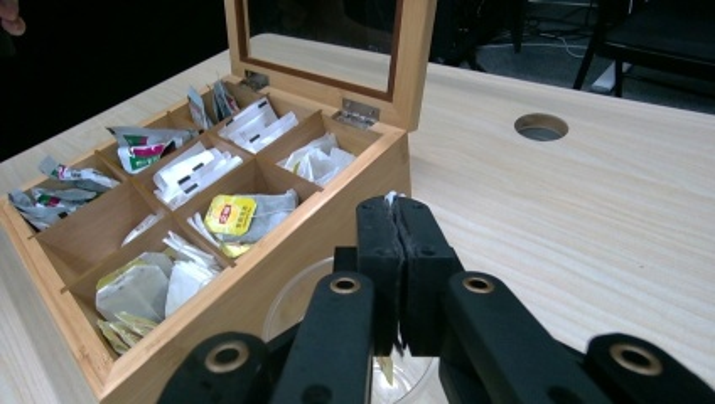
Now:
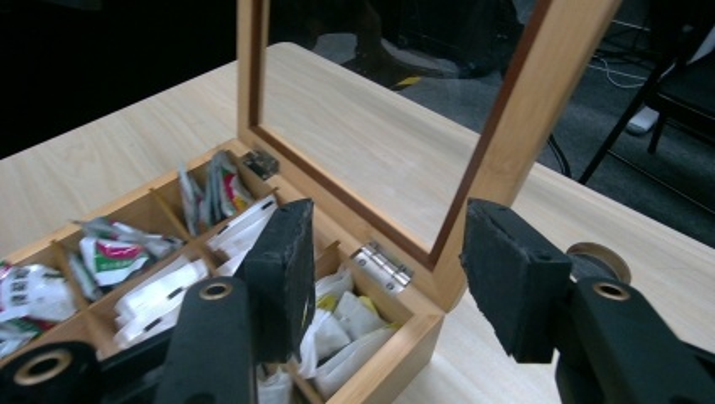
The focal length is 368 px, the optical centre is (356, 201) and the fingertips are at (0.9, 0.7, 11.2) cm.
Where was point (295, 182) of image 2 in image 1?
[282, 85]
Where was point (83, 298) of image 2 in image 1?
[125, 175]
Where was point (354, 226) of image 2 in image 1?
[332, 96]
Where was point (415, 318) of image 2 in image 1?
[384, 136]
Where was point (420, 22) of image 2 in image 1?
out of view
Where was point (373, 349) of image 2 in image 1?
[354, 160]
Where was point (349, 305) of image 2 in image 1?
[336, 153]
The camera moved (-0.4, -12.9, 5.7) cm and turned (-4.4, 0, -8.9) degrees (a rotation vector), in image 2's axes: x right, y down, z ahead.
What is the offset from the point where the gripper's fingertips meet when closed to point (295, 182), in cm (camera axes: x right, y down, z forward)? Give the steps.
In image 1: (282, 85)
Lens distortion: small
Corrected for the turn = (282, 85) rotated by (4.4, 0, 8.9) degrees = (301, 43)
Disparity in y = 43 - 182 = -139 px
Pixels from centre = 43 - 201 = -158 px
Depth = (focal length * move down - pixels from centre * move ahead) / disparity = (368 * (-12.9) - (-158) * 5.7) / (-139) = (-4747.2 - (-900.6)) / (-139) = -3846.6 / (-139) = 27.7 cm
Right of the camera = (x - centre x) * depth / focal length = (295 - 356) * 27.7 / 368 = -4.6 cm
Down from the camera = (y - centre y) * depth / focal length = (182 - 201) * 27.7 / 368 = -1.4 cm
From the fingertips = (right, down, depth) - fingertips = (-4.6, -1.4, 27.7) - (0.9, 0.7, 11.2) = (-5.5, -2.1, 16.5) cm
Between the fingers? no
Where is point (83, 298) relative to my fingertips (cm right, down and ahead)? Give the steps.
In image 1: (125, 175)
Lens distortion: small
Corrected for the turn = (125, 175) rotated by (4.4, 0, 8.9) degrees = (131, 110)
Disparity in y = 110 - 298 = -188 px
Pixels from centre = 110 - 201 = -91 px
Depth = (focal length * move down - pixels from centre * move ahead) / disparity = (368 * (-12.9) - (-91) * 5.7) / (-188) = (-4747.2 - (-518.7)) / (-188) = -4228.5 / (-188) = 22.5 cm
Right of the camera: about -16.9 cm
Down from the camera: about 6.1 cm
From the fingertips = (right, down, depth) - fingertips = (-16.9, 6.1, 22.5) - (0.9, 0.7, 11.2) = (-17.8, 5.4, 11.3) cm
Between the fingers? no
